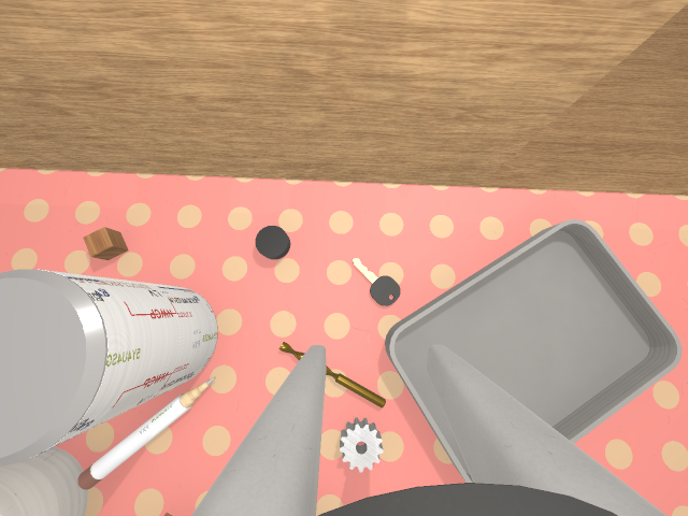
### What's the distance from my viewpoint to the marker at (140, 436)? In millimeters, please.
189 millimeters

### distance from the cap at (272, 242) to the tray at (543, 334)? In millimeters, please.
222 millimeters

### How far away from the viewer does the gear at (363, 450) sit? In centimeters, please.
19.3 centimeters

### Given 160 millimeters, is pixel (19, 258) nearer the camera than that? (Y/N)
N

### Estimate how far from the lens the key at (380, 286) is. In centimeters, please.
21.8 centimeters

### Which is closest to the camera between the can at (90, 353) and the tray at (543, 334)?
The can

